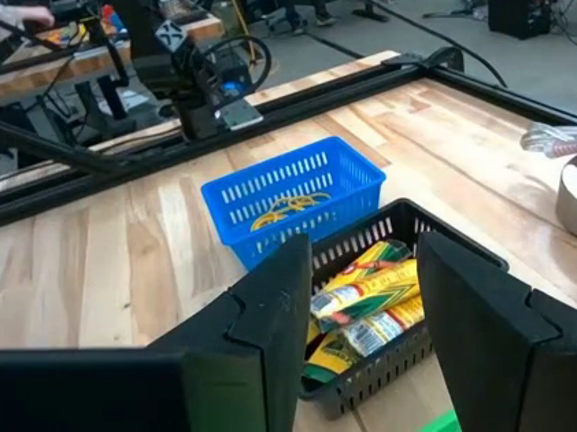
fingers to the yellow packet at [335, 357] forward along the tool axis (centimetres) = 14
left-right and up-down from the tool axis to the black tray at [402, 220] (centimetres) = right: 5, down: 10
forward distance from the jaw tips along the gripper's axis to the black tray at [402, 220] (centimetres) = 24
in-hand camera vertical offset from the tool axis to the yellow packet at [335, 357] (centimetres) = down: 15
